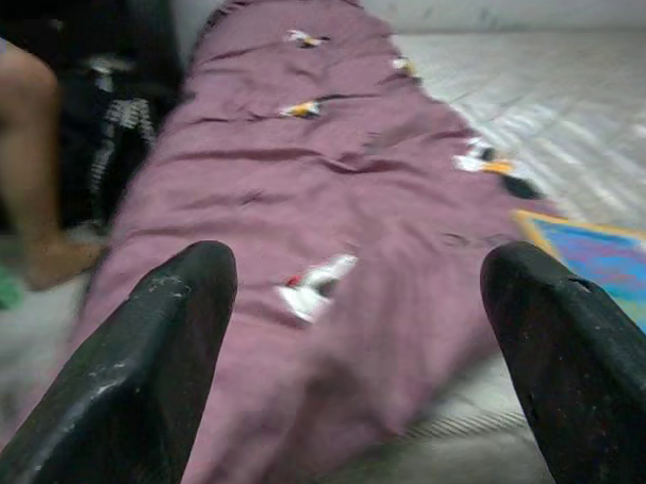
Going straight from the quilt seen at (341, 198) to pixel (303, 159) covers 11 centimeters.
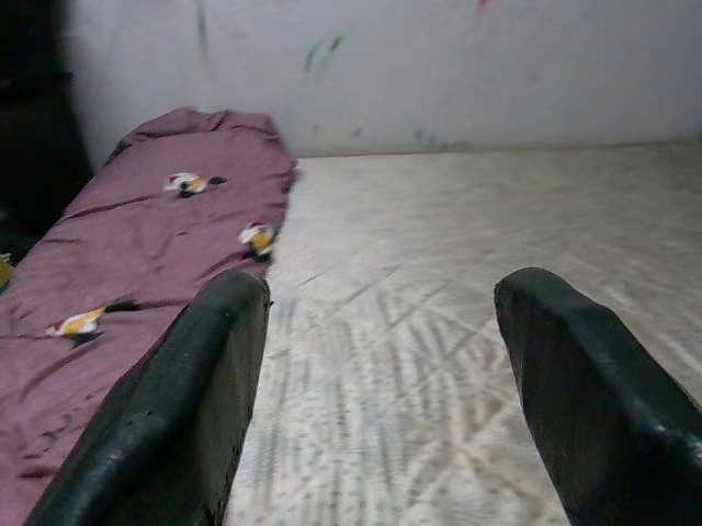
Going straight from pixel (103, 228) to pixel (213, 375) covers 94 centimeters.
